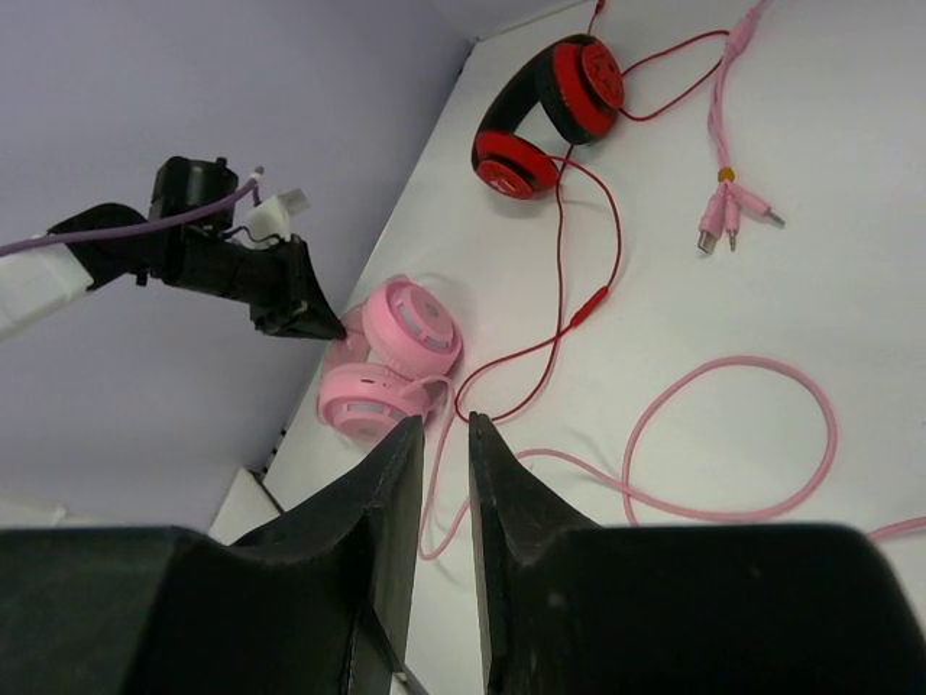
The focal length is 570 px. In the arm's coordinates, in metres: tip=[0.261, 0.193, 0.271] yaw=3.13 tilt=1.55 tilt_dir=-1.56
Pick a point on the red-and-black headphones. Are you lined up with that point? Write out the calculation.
Red-and-black headphones: pixel (573, 76)
Going straight down, the gripper lands at: (791, 600)
Offset right in the image: about -0.002 m
Offset up in the image: about 0.404 m
Image right, in the arm's axes = (cos(yaw), sin(yaw)) = (cos(3.13), sin(3.13)) = (-1.000, 0.012)
Image up, in the arm's axes = (-sin(yaw), cos(yaw)) = (-0.012, -1.000)
Move = offset right * image right + offset up * image up = -0.002 * (-1.000, 0.012) + 0.404 * (-0.012, -1.000) = (-0.003, -0.404) m
Target = tip + move = (0.261, 0.193) + (-0.003, -0.404) = (0.258, -0.211) m
Distance to move = sqrt((-0.003)^2 + (-0.404)^2) = 0.404 m
Lined up (within 0.02 m)? 0.404 >= 0.02, so no
